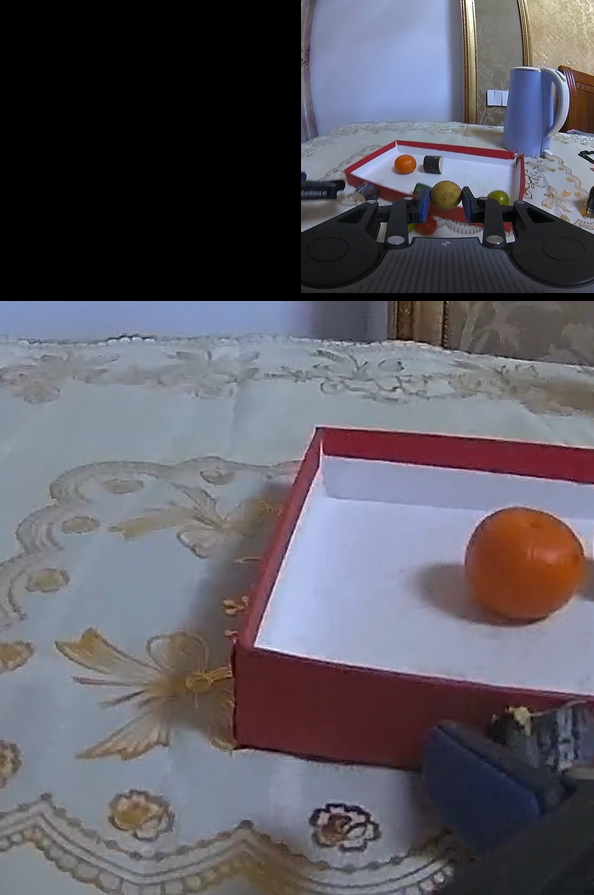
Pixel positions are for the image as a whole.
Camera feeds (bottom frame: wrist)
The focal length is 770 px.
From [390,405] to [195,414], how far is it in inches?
5.12

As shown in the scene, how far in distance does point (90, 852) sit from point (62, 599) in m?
0.12

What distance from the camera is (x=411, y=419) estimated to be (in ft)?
1.58

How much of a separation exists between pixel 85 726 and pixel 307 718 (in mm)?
66

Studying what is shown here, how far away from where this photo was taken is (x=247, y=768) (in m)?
0.21

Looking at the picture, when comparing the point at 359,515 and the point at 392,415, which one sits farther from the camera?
the point at 392,415

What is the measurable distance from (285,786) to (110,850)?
51 mm

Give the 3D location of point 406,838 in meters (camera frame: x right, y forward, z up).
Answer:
(0.029, 0.192, -0.062)

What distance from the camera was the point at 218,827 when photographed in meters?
0.19

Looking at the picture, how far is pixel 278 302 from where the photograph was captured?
937 mm

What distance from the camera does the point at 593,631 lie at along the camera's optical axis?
10.78 inches

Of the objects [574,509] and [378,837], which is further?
[574,509]

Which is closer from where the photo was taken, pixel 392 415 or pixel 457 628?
pixel 457 628

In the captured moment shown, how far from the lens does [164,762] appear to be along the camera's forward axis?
21.0 cm

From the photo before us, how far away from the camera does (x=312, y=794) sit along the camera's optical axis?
0.20m

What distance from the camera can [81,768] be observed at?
205 millimetres

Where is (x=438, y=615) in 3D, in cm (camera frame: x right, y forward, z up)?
(5.2, 28.2, -0.7)
